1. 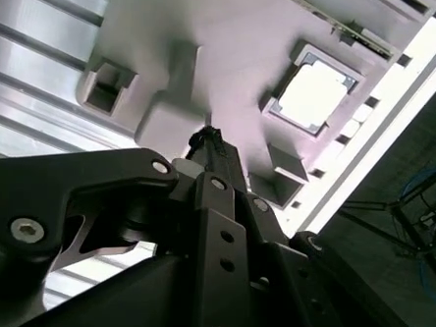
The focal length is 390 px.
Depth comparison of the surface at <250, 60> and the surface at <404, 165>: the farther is the surface at <404, 165>.
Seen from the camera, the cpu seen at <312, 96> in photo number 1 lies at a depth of 31.9 centimeters.
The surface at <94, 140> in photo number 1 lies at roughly 35.6 centimeters from the camera.
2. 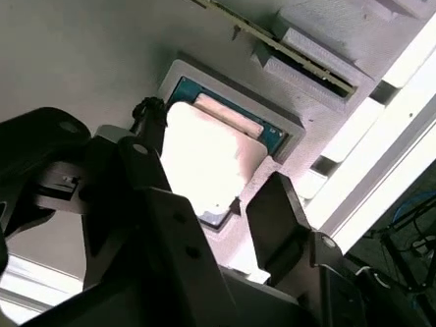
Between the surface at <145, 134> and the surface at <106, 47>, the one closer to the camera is the surface at <145, 134>.
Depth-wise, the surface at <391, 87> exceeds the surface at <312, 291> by 6.9 centimeters.
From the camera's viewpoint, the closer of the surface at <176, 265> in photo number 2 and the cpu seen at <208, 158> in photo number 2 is the surface at <176, 265> in photo number 2.
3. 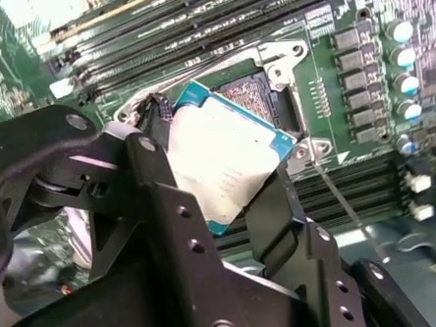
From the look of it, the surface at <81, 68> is 18.7 centimeters from the camera.
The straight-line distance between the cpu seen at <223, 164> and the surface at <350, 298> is 7.1 centimeters.
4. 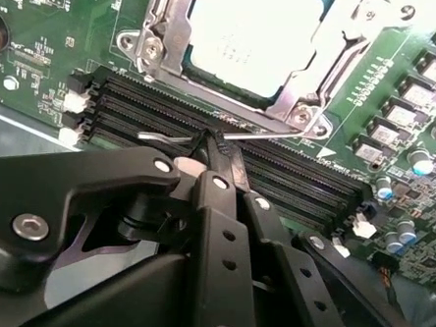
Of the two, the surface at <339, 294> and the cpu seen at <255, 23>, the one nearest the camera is the surface at <339, 294>.
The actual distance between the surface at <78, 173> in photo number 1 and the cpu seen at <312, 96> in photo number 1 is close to 25.5 centimeters.
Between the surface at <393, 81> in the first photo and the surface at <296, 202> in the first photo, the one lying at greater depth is the surface at <296, 202> in the first photo.
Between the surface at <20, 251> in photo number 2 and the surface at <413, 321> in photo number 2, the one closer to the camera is the surface at <413, 321> in photo number 2.
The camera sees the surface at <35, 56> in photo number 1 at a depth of 31.6 centimeters.
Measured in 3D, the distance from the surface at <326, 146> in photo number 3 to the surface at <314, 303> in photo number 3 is 13.9 centimeters.
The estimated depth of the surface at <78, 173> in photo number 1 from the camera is 9.5 centimeters.
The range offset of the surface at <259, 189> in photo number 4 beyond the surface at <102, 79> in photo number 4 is 3.4 centimeters.
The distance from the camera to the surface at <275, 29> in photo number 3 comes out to 18.7 centimeters.
